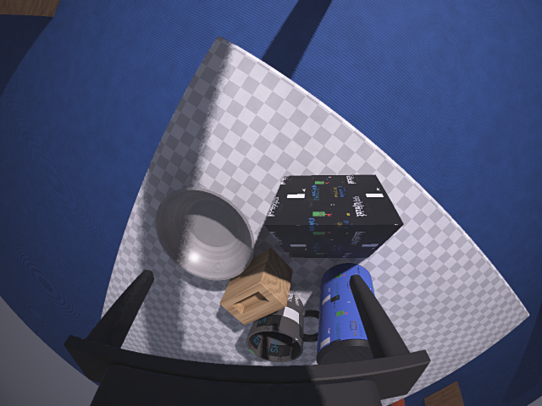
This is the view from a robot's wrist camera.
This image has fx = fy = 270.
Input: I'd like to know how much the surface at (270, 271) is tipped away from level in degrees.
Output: 90
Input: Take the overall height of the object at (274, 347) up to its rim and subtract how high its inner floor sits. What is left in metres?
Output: 0.068
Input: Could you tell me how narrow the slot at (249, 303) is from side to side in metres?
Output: 0.018
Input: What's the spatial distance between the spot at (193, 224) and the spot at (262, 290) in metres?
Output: 0.122
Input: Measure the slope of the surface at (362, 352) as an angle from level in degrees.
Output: 0
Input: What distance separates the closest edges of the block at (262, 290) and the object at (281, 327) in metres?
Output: 0.009
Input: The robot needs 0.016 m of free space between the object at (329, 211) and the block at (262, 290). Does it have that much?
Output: no
